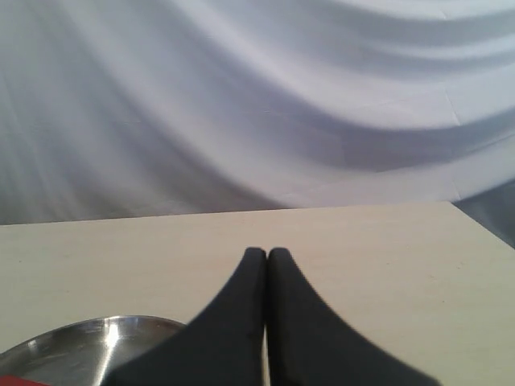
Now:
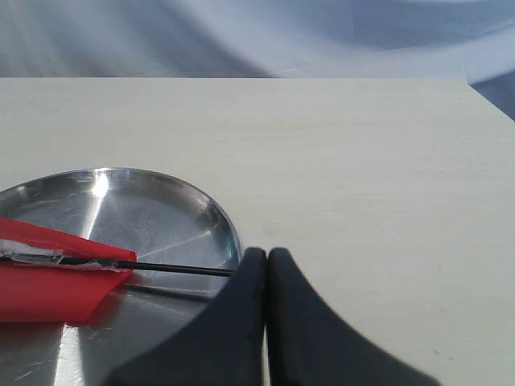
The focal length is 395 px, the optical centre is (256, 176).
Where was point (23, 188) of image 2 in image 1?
[34, 342]
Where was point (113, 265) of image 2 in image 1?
out of view
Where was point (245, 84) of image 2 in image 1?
[246, 217]
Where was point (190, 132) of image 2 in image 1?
[196, 270]
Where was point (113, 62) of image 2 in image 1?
[122, 196]
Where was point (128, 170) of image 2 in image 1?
[136, 318]
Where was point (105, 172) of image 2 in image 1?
[115, 320]
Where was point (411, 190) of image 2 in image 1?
[416, 322]
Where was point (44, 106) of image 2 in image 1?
[58, 251]
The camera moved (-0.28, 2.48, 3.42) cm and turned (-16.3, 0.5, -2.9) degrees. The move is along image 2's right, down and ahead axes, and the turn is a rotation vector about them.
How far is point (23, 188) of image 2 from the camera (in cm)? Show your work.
Same point in image 1: (34, 342)
Lens distortion: small
Corrected for the turn = (34, 342) rotated by (16.3, -0.5, 2.9) degrees = (40, 211)
Parallax in y = 211 - 188 = 23 px
Pixels from centre = 211 - 176 = 35 px
Depth = (focal length × move down - pixels from centre × move ahead) / parallax = (395 × 2.48 - 35 × 3.42) / 23 = (979.6 - 119.7) / 23 = 859.9 / 23 = 37.4 cm
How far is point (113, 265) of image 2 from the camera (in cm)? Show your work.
Same point in image 1: out of view, so can't triangulate
Estimated depth ≈ 31.9 cm
